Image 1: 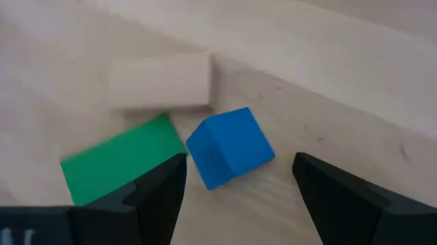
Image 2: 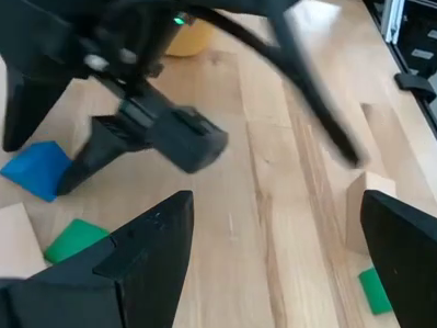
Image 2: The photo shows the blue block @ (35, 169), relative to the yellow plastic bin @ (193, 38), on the left.
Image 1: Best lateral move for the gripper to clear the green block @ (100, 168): right.
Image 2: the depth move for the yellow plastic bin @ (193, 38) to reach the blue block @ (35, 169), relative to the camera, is closer
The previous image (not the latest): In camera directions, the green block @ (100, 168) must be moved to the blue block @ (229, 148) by 6.4cm to the right, 1.1cm up and 1.0cm back.
